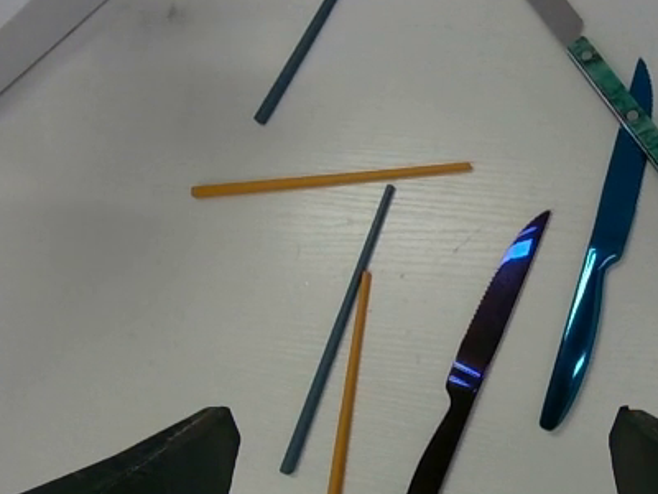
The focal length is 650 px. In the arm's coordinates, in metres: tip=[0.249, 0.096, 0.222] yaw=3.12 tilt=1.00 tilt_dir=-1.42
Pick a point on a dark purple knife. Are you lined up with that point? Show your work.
Dark purple knife: pixel (474, 381)
Going straight down, the gripper lands at: (526, 415)
Offset right in the picture: about -0.028 m
Offset up in the picture: about 0.019 m
Picture right, in the arm's axes = (cos(yaw), sin(yaw)) = (cos(3.12), sin(3.12)) = (-1.000, 0.022)
Picture up, in the arm's axes = (-sin(yaw), cos(yaw)) = (-0.022, -1.000)
Move = offset right * picture right + offset up * picture up = -0.028 * (-1.000, 0.022) + 0.019 * (-0.022, -1.000) = (0.028, -0.020) m
Goal = tip + move = (0.249, 0.096) + (0.028, -0.020) = (0.277, 0.076) m
Distance to move = sqrt(0.028^2 + (-0.020)^2) = 0.034 m
Lined up (within 0.02 m)? 0.034 >= 0.02, so no
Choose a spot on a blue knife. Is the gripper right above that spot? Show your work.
Blue knife: pixel (597, 277)
Going straight down, the gripper lands at: (526, 415)
Offset right in the picture: about 0.041 m
Offset up in the picture: about 0.075 m
Picture right, in the arm's axes = (cos(yaw), sin(yaw)) = (cos(3.12), sin(3.12)) = (-1.000, 0.022)
Picture up, in the arm's axes = (-sin(yaw), cos(yaw)) = (-0.022, -1.000)
Move = offset right * picture right + offset up * picture up = 0.041 * (-1.000, 0.022) + 0.075 * (-0.022, -1.000) = (-0.043, -0.074) m
Goal = tip + move = (0.249, 0.096) + (-0.043, -0.074) = (0.206, 0.022) m
Distance to move = sqrt((-0.043)^2 + (-0.074)^2) = 0.086 m
Lined up (within 0.02 m)? 0.086 >= 0.02, so no
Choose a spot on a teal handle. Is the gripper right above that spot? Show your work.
Teal handle: pixel (597, 73)
Going straight down, the gripper lands at: (526, 415)
Offset right in the picture: about 0.046 m
Offset up in the picture: about 0.190 m
Picture right, in the arm's axes = (cos(yaw), sin(yaw)) = (cos(3.12), sin(3.12)) = (-1.000, 0.022)
Picture up, in the arm's axes = (-sin(yaw), cos(yaw)) = (-0.022, -1.000)
Move = offset right * picture right + offset up * picture up = 0.046 * (-1.000, 0.022) + 0.190 * (-0.022, -1.000) = (-0.050, -0.189) m
Goal = tip + move = (0.249, 0.096) + (-0.050, -0.189) = (0.199, -0.093) m
Distance to move = sqrt((-0.050)^2 + (-0.189)^2) = 0.196 m
Lined up (within 0.02 m)? 0.196 >= 0.02, so no
